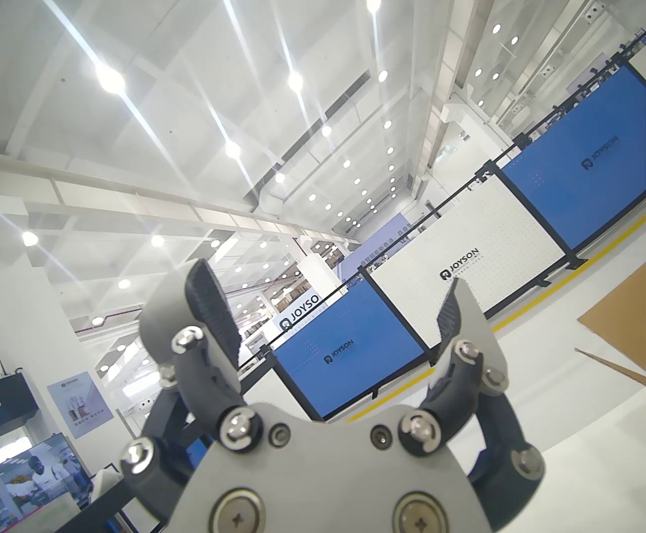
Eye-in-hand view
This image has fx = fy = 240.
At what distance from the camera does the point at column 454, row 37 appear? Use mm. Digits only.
7466

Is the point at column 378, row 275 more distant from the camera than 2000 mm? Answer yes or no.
Yes.

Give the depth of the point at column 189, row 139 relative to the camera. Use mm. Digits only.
6782

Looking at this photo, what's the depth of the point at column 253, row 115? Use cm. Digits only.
742.6

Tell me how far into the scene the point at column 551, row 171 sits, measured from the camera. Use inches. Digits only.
76.7

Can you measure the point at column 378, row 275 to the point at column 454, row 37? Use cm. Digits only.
993.3

